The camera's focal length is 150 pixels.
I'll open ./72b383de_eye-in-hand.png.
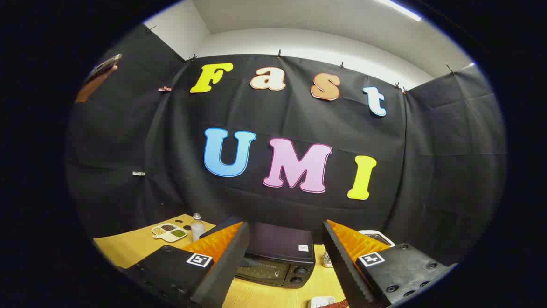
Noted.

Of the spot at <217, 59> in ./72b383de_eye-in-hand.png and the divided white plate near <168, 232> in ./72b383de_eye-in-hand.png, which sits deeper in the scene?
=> The spot at <217, 59> in ./72b383de_eye-in-hand.png.
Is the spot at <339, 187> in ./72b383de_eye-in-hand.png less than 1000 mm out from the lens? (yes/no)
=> Yes.
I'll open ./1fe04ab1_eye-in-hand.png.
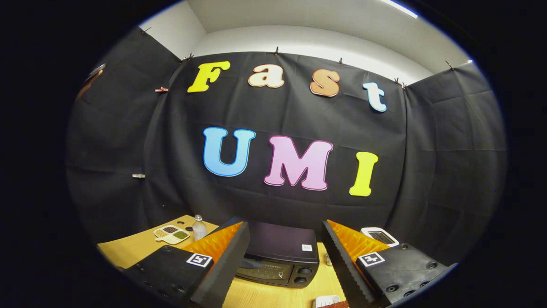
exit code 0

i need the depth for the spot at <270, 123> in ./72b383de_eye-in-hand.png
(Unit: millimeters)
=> Roughly 850 mm.
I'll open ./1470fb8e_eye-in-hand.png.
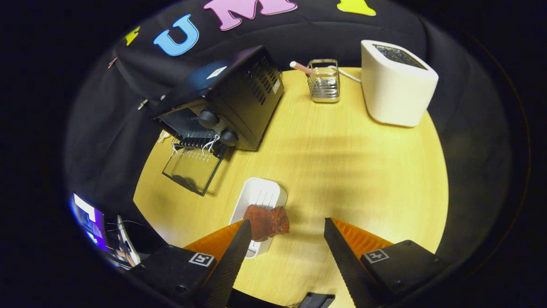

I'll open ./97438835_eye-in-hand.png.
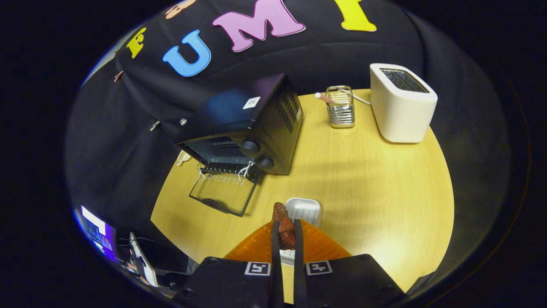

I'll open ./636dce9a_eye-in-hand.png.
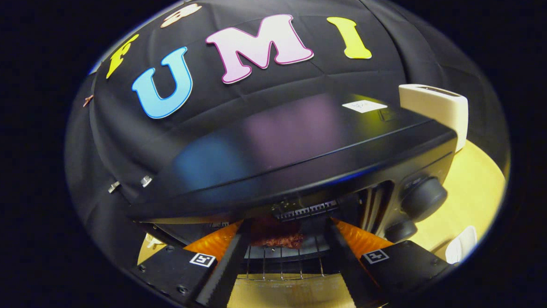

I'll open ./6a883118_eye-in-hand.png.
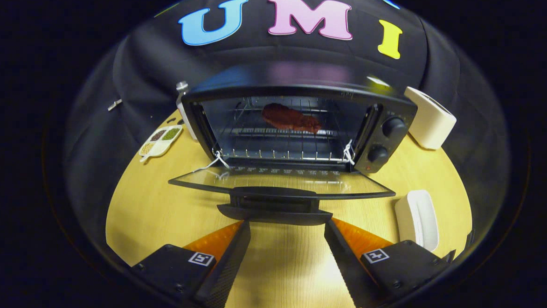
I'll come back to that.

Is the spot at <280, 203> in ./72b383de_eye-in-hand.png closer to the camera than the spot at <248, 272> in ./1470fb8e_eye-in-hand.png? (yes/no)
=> No.
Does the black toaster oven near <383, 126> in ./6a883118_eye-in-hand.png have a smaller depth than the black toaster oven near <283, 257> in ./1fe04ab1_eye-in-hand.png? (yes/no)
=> Yes.
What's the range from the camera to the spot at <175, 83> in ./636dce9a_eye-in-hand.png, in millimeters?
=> Roughly 436 mm.
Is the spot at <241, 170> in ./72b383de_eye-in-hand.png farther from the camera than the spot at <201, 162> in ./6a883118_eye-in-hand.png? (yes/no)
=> Yes.
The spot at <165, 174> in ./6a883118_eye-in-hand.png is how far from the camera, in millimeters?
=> Roughly 312 mm.
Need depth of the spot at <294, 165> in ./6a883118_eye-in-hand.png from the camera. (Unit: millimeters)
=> Roughly 275 mm.
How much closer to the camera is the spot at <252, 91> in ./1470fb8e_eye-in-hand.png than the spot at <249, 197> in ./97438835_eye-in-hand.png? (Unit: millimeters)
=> 59 mm.
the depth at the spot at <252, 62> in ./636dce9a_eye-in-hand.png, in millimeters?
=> Roughly 438 mm.
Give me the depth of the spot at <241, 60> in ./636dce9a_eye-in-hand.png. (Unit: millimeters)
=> Roughly 433 mm.
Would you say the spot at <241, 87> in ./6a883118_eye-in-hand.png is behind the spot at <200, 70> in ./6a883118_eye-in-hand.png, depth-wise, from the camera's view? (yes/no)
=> No.
